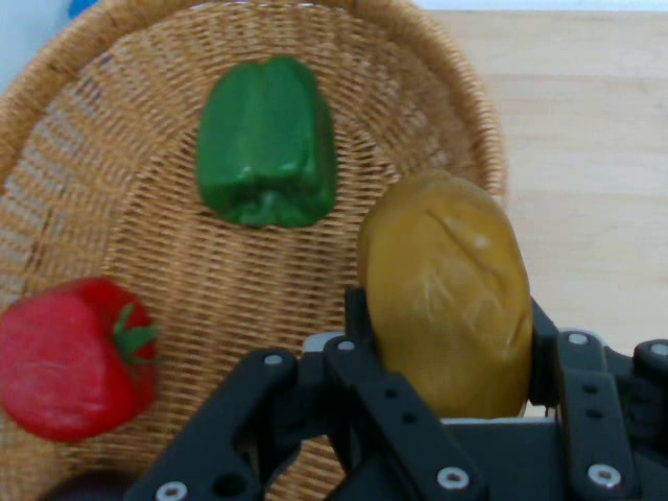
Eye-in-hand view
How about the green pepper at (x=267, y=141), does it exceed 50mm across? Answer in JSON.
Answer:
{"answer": true}
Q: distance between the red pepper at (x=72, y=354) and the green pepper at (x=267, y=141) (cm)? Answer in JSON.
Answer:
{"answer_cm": 13.2}
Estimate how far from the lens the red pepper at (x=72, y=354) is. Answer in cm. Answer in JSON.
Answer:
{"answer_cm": 28.2}
